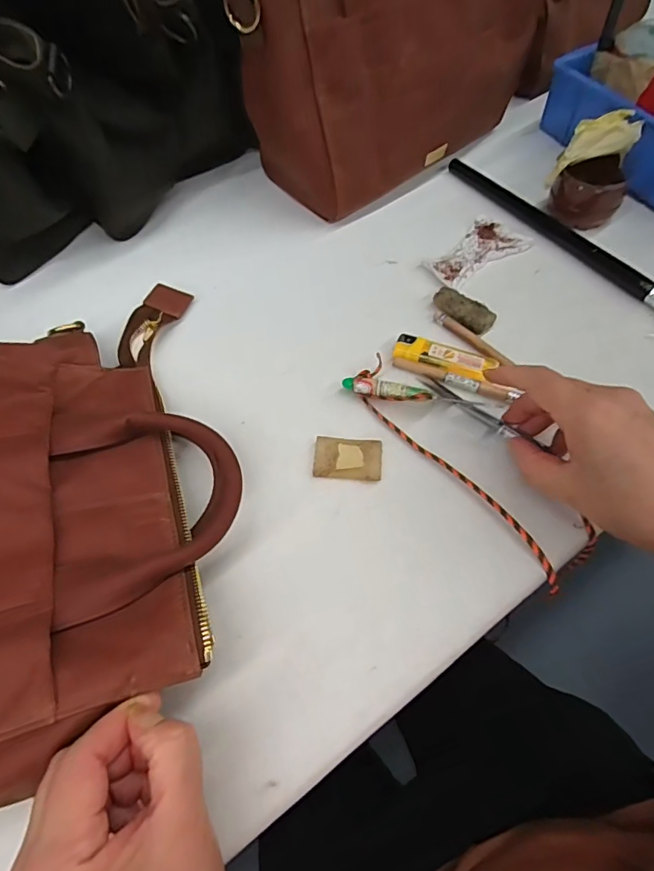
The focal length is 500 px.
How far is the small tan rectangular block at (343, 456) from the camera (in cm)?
34.8
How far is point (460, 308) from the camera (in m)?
0.40
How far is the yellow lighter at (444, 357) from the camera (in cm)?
38.2
